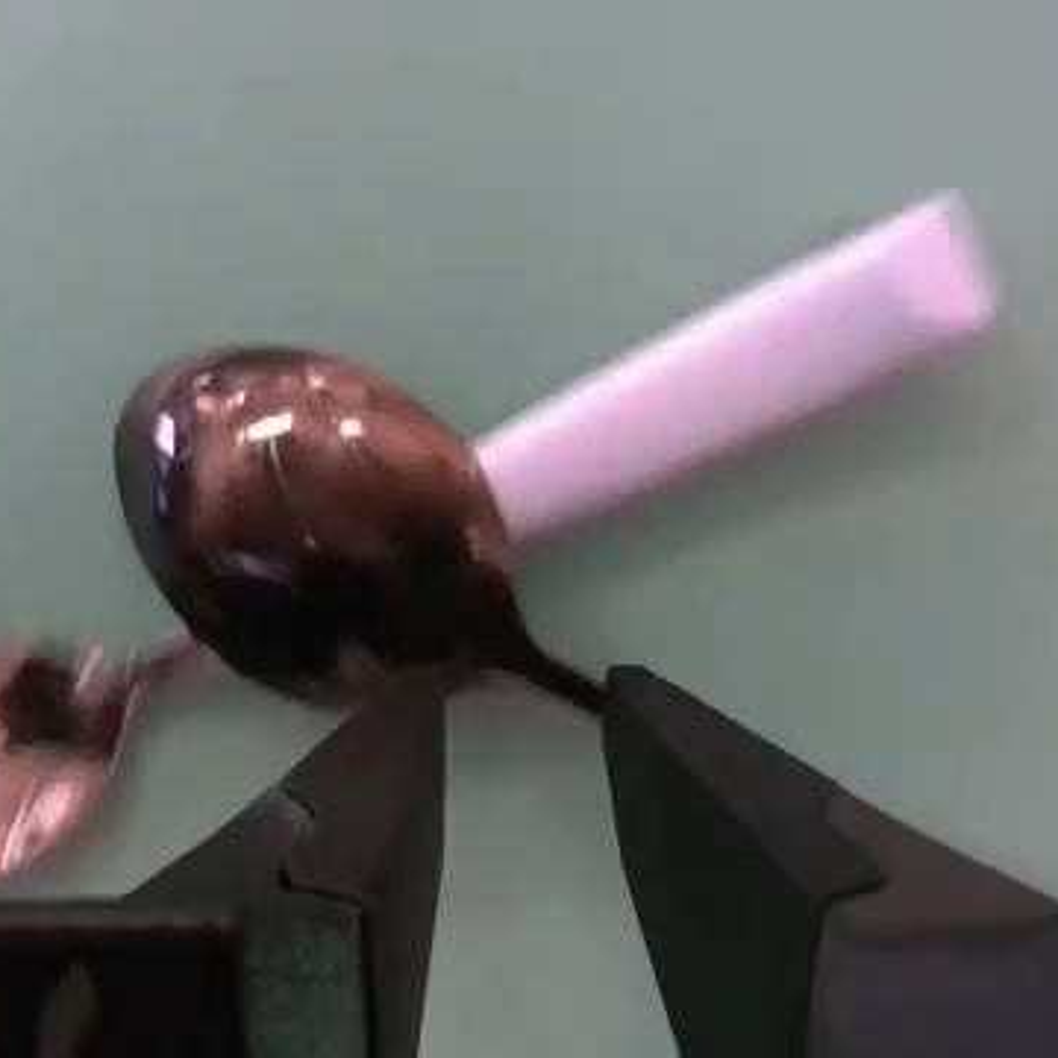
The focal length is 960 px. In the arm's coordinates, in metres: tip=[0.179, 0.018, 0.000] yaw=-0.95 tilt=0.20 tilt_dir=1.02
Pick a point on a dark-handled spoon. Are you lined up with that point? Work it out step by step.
Dark-handled spoon: pixel (315, 559)
Spot straight below the gripper: (527, 681)
Error right in the image ≈ -0.024 m
Error up in the image ≈ 0.017 m
Image right, in the arm's axes = (cos(yaw), sin(yaw)) = (cos(-0.95), sin(-0.95)) = (0.582, -0.813)
Image up, in the arm's axes = (-sin(yaw), cos(yaw)) = (0.813, 0.582)
Move = error right × image right + error up × image up = -0.024 × (0.582, -0.813) + 0.017 × (0.813, 0.582) = (0.000, 0.029) m
Goal = tip + move = (0.179, 0.018) + (0.000, 0.029) = (0.179, 0.047) m
Distance to move = √(0.000² + 0.029²) = 0.029 m
Lined up (within 0.02 m)? 0.029 ≥ 0.02, so no
